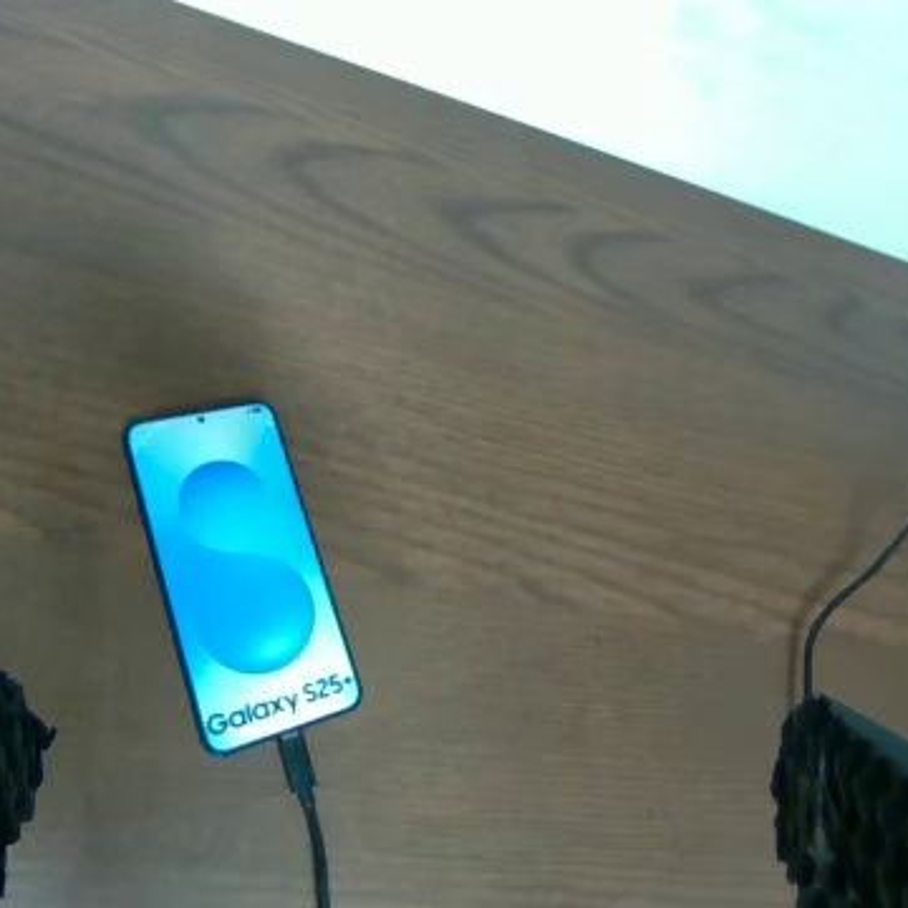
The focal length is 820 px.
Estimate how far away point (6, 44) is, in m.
0.44
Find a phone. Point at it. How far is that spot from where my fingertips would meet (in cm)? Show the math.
Where the fingertips would meet: at (399, 744), depth: about 9.5 cm
Phone: at (258, 631), depth: about 36.8 cm
Forward = object depth - fingertip depth = 36.8 - 9.5 = 27.3 cm
Right of the fingertips: about -6.6 cm
Down from the fingertips: about 4.6 cm
Total distance = sqrt(forward^2 + right^2 + down^2) = sqrt(27.3^2 + (-6.6)^2 + 4.6^2) = 28.5 cm
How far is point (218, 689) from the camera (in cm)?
35.3
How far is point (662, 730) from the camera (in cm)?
44.3
